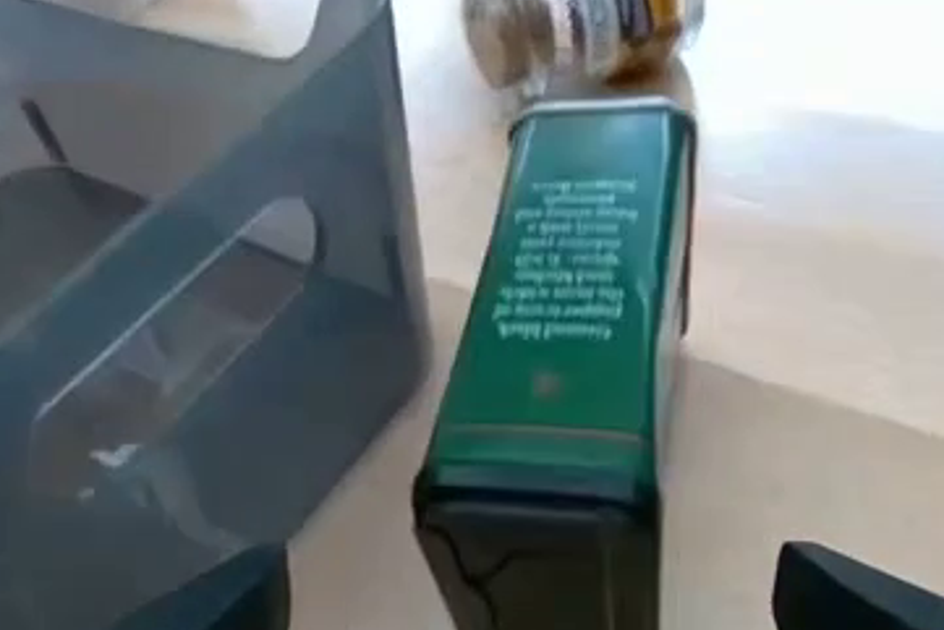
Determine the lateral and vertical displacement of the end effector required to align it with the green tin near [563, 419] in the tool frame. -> Right by 0.2 cm / up by 2.0 cm
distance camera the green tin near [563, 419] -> 10.6 cm
